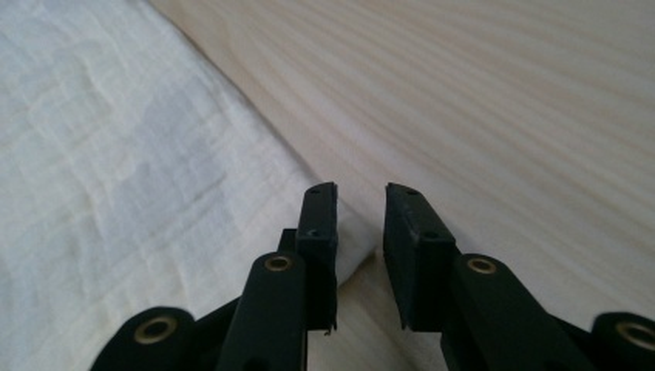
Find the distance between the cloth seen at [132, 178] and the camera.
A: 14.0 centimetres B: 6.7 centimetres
A

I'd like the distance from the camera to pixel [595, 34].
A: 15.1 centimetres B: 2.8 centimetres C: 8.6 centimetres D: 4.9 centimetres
A

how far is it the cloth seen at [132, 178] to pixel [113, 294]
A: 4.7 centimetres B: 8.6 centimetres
A

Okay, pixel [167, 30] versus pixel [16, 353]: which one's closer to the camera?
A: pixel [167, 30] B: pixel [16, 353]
B

